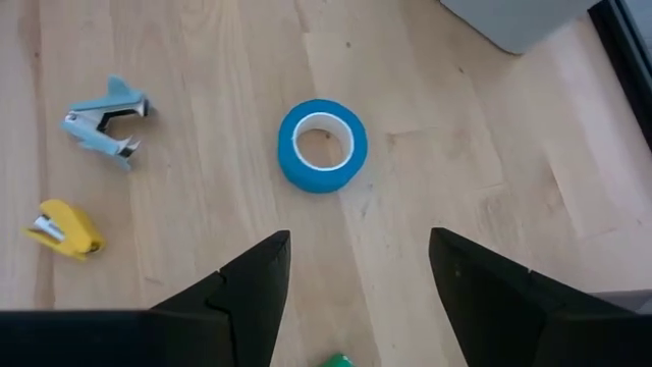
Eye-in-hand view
[request] If the blue tape roll is handed over to where the stapler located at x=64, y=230 sits, which way does it travel in the image, left or right?
[reply] left
[request] Measuring each object's horizontal distance from the right edge of the image, which is farther, the blue tape roll or the stapler?
[reply] the stapler
[request] If this picture were rotated 90 degrees counterclockwise, which of the stapler or the blue tape roll would be further left?
[reply] the blue tape roll
